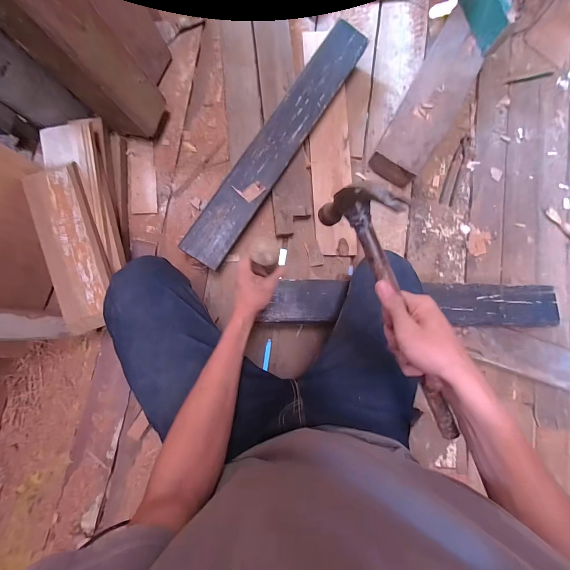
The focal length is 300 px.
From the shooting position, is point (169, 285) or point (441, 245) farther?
point (441, 245)

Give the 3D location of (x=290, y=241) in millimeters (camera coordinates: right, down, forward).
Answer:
(14, -117, 803)

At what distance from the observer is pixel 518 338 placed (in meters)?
0.766

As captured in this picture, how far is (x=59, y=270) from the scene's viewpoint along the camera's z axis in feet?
1.909

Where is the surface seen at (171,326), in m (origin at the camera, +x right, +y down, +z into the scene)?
(-0.178, 0.065, 0.471)

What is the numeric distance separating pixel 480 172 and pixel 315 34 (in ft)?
2.032

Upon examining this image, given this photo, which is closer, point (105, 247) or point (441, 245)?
point (105, 247)

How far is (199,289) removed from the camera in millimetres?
786

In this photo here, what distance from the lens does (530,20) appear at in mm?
937

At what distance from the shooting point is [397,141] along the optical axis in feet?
2.540

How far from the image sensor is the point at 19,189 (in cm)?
60.9

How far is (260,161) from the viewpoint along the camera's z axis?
0.725 meters

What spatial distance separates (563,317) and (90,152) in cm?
128.4

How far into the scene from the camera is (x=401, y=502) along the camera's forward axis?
0.248m

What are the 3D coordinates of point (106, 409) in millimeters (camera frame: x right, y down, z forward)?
(-419, 293, 705)

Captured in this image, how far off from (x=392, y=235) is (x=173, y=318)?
0.621 meters

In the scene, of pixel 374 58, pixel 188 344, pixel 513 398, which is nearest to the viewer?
pixel 188 344

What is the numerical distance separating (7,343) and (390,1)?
4.506ft

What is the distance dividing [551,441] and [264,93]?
1181 millimetres

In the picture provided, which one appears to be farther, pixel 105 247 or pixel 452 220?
pixel 452 220

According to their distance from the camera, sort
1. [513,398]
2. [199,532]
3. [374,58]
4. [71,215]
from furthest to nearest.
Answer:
[374,58] → [513,398] → [71,215] → [199,532]

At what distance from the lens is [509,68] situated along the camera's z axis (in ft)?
3.037

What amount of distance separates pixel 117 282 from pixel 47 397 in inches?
17.26
